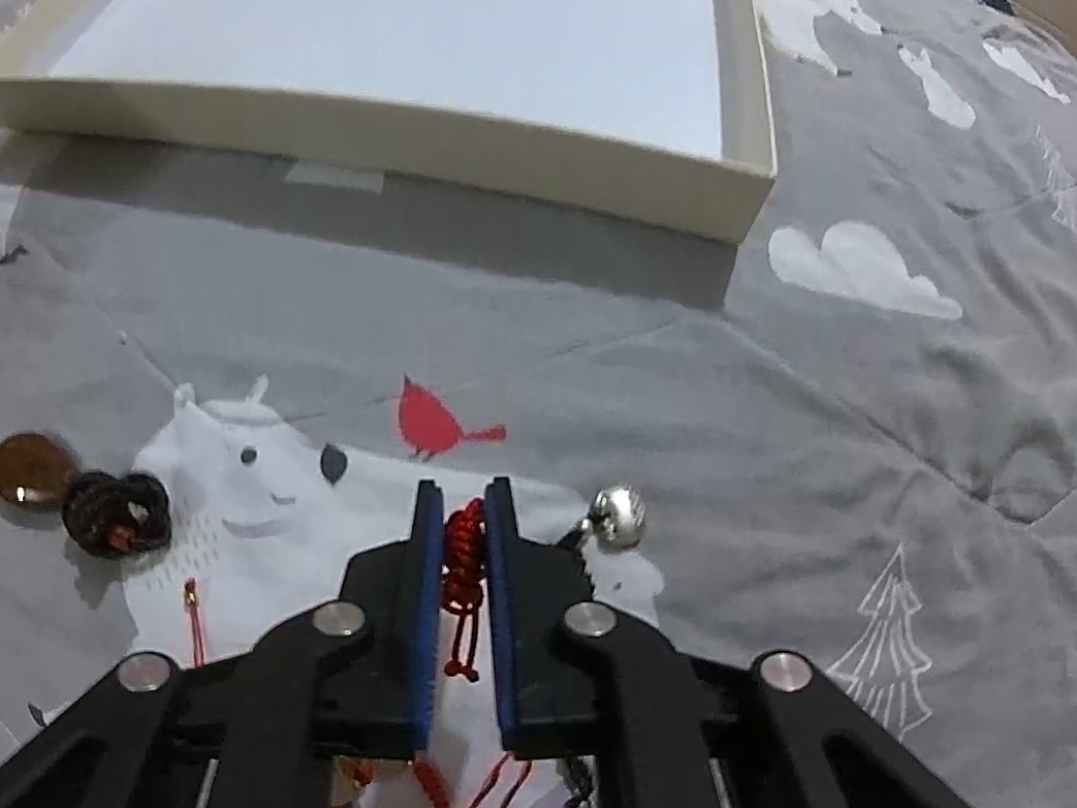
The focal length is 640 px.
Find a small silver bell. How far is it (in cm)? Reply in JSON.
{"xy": [619, 515], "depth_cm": 15.3}
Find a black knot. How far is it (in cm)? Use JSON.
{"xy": [100, 519], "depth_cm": 13.6}
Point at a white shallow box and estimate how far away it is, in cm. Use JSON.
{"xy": [353, 135], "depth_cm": 19.4}
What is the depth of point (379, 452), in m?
0.163
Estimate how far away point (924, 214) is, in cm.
19.8
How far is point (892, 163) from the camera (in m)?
0.210
